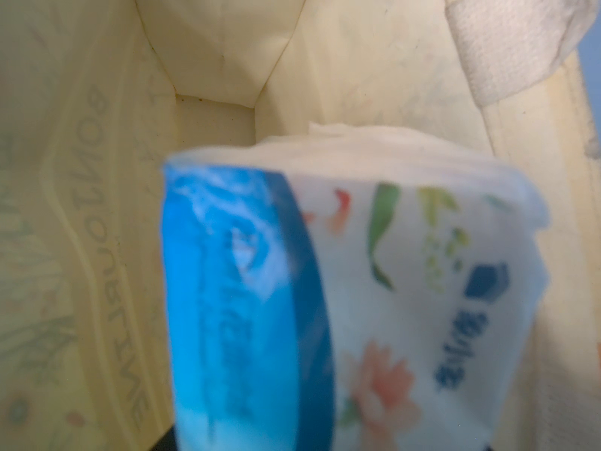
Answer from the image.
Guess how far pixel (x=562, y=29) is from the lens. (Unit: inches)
Pixel (x=562, y=29) sits about 2.7 in away.
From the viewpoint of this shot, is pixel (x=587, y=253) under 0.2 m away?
yes
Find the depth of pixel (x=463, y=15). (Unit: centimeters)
Approximately 8.1 cm.
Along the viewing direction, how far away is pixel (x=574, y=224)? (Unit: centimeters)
Estimated at 7.8 cm.
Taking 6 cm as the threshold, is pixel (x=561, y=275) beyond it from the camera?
yes
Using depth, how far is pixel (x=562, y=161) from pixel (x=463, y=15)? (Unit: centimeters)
Close to 5.6 cm.
